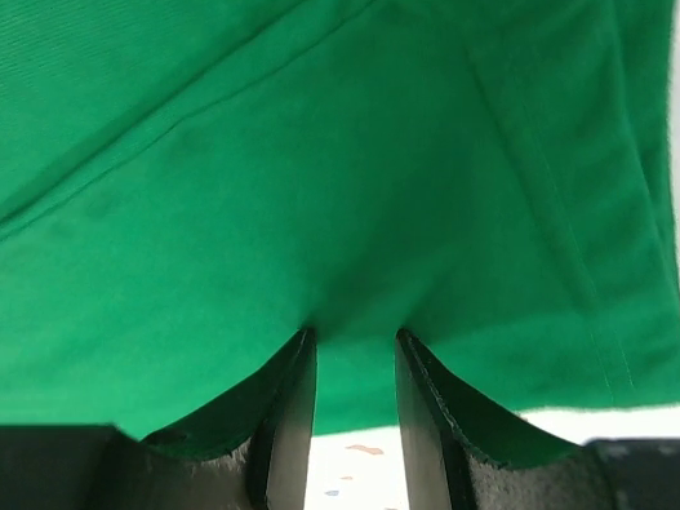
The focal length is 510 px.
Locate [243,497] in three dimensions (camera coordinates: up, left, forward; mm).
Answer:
(-29, 12, 60)

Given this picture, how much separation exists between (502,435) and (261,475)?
3.5 centimetres

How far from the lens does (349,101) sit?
96 mm

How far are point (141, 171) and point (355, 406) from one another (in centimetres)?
11.6

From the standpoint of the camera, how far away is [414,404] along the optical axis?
0.328 feet

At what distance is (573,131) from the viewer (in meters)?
0.094

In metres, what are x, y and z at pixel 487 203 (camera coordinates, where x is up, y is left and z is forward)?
(0.011, -0.032, 0.110)

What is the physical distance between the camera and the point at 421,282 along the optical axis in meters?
0.131

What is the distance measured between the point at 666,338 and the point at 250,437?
0.114 meters

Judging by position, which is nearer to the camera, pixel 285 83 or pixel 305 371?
pixel 285 83

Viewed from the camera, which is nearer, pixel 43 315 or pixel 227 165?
pixel 227 165

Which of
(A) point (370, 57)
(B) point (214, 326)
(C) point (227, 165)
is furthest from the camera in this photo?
(B) point (214, 326)

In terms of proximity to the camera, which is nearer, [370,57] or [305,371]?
[370,57]

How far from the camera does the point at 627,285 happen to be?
0.118 meters

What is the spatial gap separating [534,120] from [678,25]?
0.026m

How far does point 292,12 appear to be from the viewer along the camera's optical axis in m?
0.085

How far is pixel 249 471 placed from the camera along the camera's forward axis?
6.3 centimetres

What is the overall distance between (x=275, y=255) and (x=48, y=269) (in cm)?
6.7

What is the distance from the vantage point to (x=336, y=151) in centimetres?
10.4

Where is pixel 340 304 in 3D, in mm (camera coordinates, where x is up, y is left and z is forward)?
(-14, 0, 142)

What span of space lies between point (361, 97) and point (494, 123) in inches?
1.01

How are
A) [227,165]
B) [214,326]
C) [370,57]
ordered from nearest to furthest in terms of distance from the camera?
[370,57] < [227,165] < [214,326]

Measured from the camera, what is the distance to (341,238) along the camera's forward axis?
0.122 m
